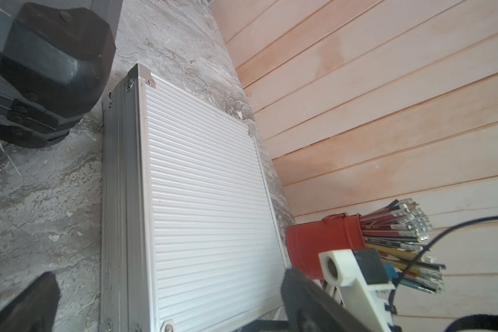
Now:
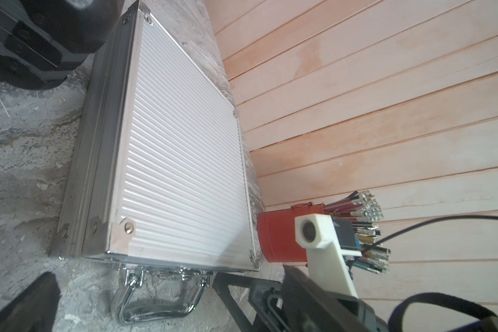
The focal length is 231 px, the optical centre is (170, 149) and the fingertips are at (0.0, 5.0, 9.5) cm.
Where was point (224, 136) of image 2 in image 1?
[242, 163]
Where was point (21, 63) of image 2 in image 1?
[24, 130]
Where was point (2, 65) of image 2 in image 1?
[8, 132]
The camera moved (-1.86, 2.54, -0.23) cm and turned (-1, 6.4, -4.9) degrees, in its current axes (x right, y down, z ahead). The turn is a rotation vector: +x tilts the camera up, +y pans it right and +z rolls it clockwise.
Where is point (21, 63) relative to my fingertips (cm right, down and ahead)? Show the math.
In image 1: (24, 130)
Lens distortion: small, but non-square pixels can throw off triangulation
Estimated depth ≈ 13.9 cm
Right of the camera ≈ -9.0 cm
Down from the camera ≈ -4.8 cm
Offset = (right, down, depth) − fingertips = (-9.0, -4.8, 13.9) − (0.0, 5.0, 9.5) = (-9.0, -9.8, 4.4) cm
Would closing now pinch that exact spot? no
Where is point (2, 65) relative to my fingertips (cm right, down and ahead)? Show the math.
In image 1: (8, 132)
Lens distortion: small, but non-square pixels can throw off triangulation
Estimated depth ≈ 14.0 cm
Right of the camera ≈ -10.2 cm
Down from the camera ≈ -4.8 cm
Offset = (right, down, depth) − fingertips = (-10.2, -4.8, 14.0) − (0.0, 5.0, 9.5) = (-10.2, -9.8, 4.5) cm
Would closing now pinch that exact spot? no
